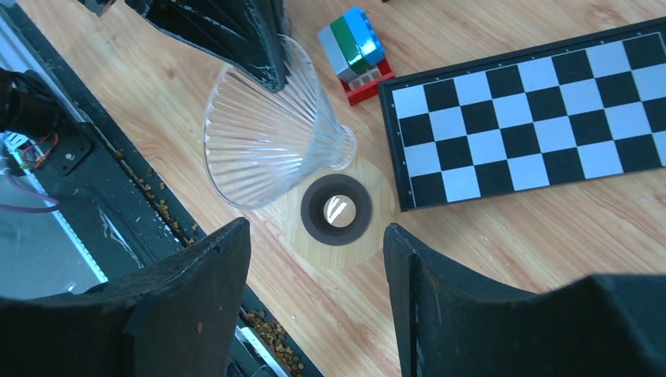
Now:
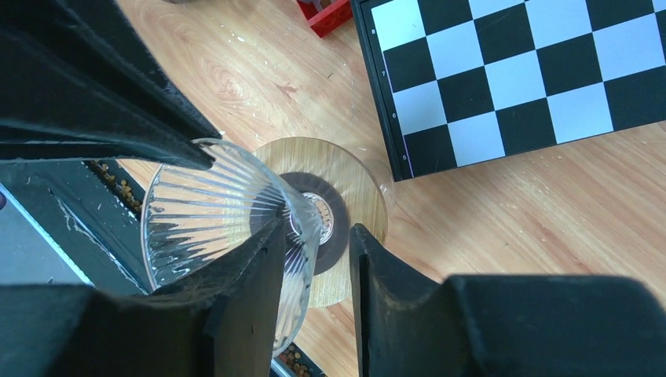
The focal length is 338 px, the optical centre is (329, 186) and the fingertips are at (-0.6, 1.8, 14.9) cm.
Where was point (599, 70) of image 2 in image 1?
[538, 145]
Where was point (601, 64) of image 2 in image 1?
[539, 142]
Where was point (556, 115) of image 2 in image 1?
[513, 171]
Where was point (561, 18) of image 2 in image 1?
[515, 112]
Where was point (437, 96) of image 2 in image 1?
[435, 152]
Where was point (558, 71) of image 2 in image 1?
[513, 143]
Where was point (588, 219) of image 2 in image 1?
[538, 251]
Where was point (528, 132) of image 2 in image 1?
[496, 181]
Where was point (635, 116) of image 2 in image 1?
[561, 177]
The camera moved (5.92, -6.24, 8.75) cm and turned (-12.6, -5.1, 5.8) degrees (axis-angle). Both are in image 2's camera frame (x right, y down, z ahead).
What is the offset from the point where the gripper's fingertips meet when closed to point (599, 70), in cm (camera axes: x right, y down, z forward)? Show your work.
In image 1: (538, 145)
Lens distortion: small
Without the rotation = (538, 145) rotated by (12.6, 5.1, -5.8) degrees = (587, 35)
Disparity in y = 35 − 70 = -35 px
Pixels from centre = 35 − 186 = -151 px
Depth = (focal length × move down − pixels from centre × move ahead) / disparity = (338 × (-6.24) − (-151) × 8.75) / (-35) = (-2109.12 − (-1321.25)) / (-35) = -787.87 / (-35) = 22.5 cm
Right of the camera ≈ 18.2 cm
Down from the camera ≈ -7.9 cm
From the fingertips = (right, down, depth) − fingertips = (18.2, -7.9, 22.5) − (-0.6, 1.8, 14.9) = (18.8, -9.7, 7.6) cm
Between the fingers? no
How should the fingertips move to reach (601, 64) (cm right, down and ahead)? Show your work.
In image 1: (539, 142)
Lens distortion: small
Without the rotation = (539, 142) rotated by (12.6, 5.1, -5.8) degrees = (589, 31)
Disparity in y = 31 − 64 = -33 px
Pixels from centre = 31 − 186 = -155 px
Depth = (focal length × move down − pixels from centre × move ahead) / disparity = (338 × (-6.24) − (-155) × 8.75) / (-33) = (-2109.12 − (-1356.25)) / (-33) = -752.87 / (-33) = 22.8 cm
Right of the camera ≈ 18.6 cm
Down from the camera ≈ -8.3 cm
From the fingertips = (right, down, depth) − fingertips = (18.6, -8.3, 22.8) − (-0.6, 1.8, 14.9) = (19.2, -10.1, 7.9) cm
Between the fingers? no
